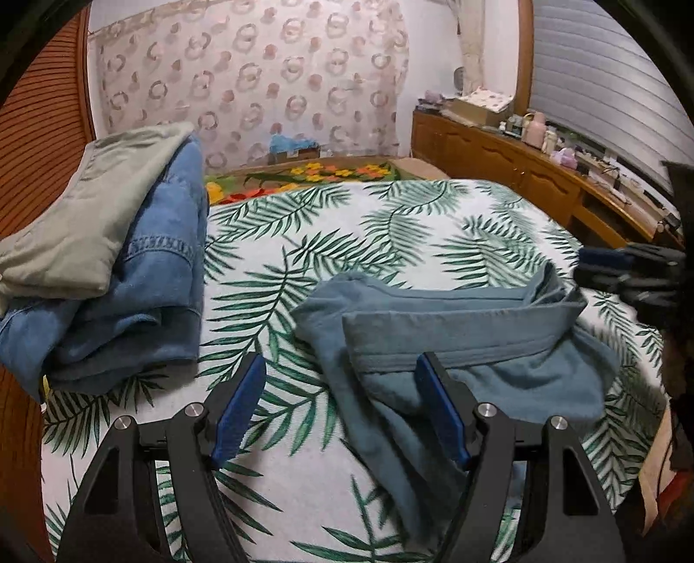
Query: depth from camera for point x=549, y=146
[A] 1095 millimetres
[B] 770 millimetres
Result: [A] 1095 millimetres
Query: depth from camera for point x=534, y=163
[A] 1861 millimetres
[B] 3232 millimetres
[C] 1072 millimetres
Result: [C] 1072 millimetres
Query: depth from camera for point x=391, y=498
[A] 187 millimetres
[B] 107 millimetres
Result: [B] 107 millimetres
Query: depth from camera for point x=384, y=370
[A] 208 millimetres
[B] 125 millimetres
Result: [B] 125 millimetres
Query: depth from camera for point x=361, y=172
[A] 572 millimetres
[B] 1195 millimetres
Result: [B] 1195 millimetres
Query: depth from camera for point x=315, y=509
[A] 232 millimetres
[B] 154 millimetres
[C] 102 millimetres
[D] 349 millimetres
Result: [C] 102 millimetres
